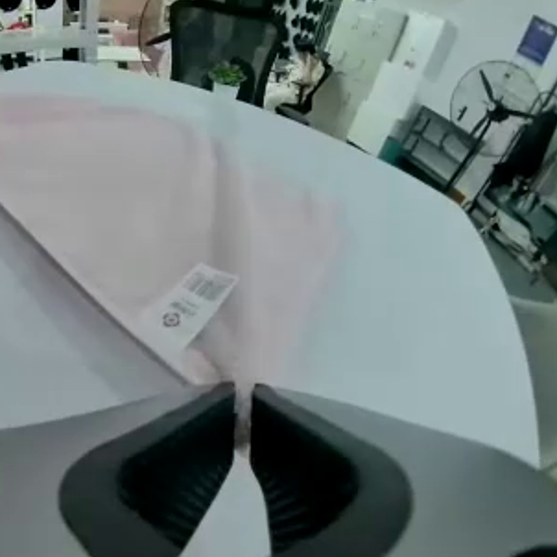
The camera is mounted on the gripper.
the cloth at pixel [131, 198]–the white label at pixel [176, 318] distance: 5.2 in
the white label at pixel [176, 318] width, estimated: 1.3 in
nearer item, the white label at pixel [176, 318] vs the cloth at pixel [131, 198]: the white label
